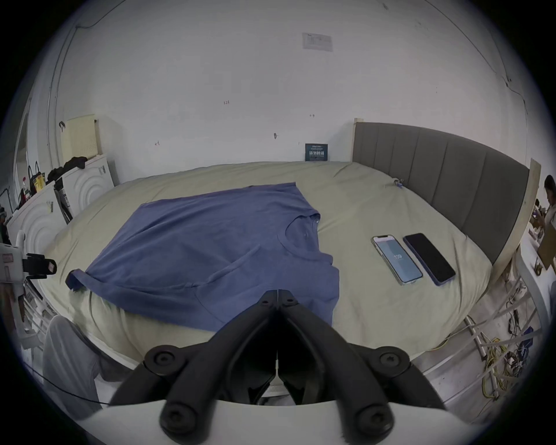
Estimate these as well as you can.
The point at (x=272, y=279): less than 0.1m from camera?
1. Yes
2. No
2
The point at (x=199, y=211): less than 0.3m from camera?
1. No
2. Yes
1
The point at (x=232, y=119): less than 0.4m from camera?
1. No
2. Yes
1
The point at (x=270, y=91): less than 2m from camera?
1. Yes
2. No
1
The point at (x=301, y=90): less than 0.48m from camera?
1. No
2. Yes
1
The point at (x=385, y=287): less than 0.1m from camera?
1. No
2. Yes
1
